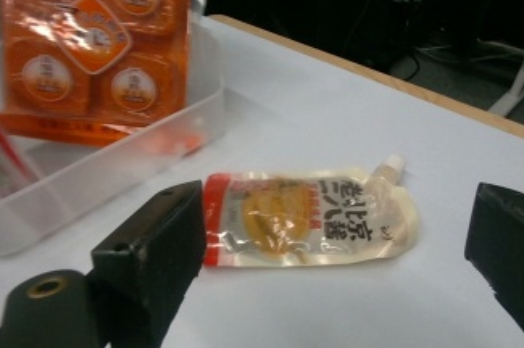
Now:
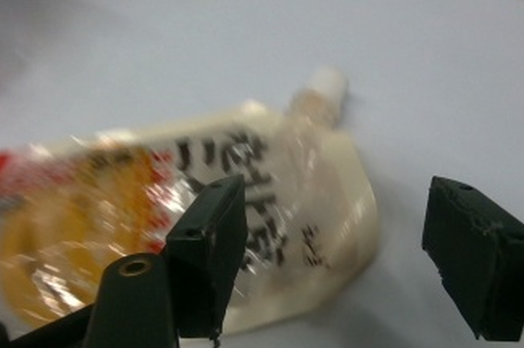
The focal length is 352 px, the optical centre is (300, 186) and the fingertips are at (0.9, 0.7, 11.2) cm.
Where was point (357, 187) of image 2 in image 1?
[408, 211]
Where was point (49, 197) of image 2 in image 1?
[261, 195]
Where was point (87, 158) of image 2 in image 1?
[276, 181]
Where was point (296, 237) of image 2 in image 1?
[377, 229]
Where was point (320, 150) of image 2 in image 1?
[390, 194]
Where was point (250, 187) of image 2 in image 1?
[354, 206]
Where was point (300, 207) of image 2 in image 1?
[379, 217]
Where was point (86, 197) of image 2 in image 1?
[279, 197]
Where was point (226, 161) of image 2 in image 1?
[342, 193]
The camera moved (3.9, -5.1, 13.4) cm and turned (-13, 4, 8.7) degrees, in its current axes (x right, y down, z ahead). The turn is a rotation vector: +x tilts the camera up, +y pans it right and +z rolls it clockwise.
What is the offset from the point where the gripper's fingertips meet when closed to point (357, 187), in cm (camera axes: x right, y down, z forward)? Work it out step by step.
In image 1: (408, 211)
Lens distortion: small
Without the rotation = (408, 211) rotated by (13, -4, -8.7) degrees = (379, 116)
Parallax in y = 116 − 187 = -71 px
Pixels from centre = 116 − 186 = -70 px
Depth = (focal length × move down − pixels from centre × move ahead) / parallax = (352 × (-5.1) − (-70) × 13.4) / (-71) = (-1795.2 − (-938)) / (-71) = -857.2 / (-71) = 12.1 cm
Right of the camera = (x − centre x) × depth / focal length = (357 − 300) × 12.1 / 352 = 2.0 cm
Down from the camera = (y − centre y) × depth / focal length = (187 − 186) × 12.1 / 352 = 0.0 cm
From the fingertips = (right, down, depth) − fingertips = (2.0, 0.0, 12.1) − (0.9, 0.7, 11.2) = (1.1, -0.7, 0.9) cm
Between the fingers? maybe
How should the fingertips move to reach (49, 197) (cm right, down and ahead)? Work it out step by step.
In image 1: (261, 195)
Lens distortion: small
Without the rotation = (261, 195) rotated by (13, -4, -8.7) degrees = (231, 122)
Parallax in x = 231 − 49 = 182 px
Pixels from centre = 231 − 300 = -69 px
Depth = (focal length × move right − pixels from centre × move ahead) / parallax = (352 × 3.9 − (-69) × 13.4) / 182 = (1372.8 − (-924.6)) / 182 = 2297.4 / 182 = 12.6 cm
Right of the camera = (x − centre x) × depth / focal length = (49 − 300) × 12.6 / 352 = -9.0 cm
Down from the camera = (y − centre y) × depth / focal length = (197 − 186) × 12.6 / 352 = 0.4 cm
From the fingertips = (right, down, depth) − fingertips = (-9.0, 0.4, 12.6) − (0.9, 0.7, 11.2) = (-9.9, -0.3, 1.4) cm
Between the fingers? no
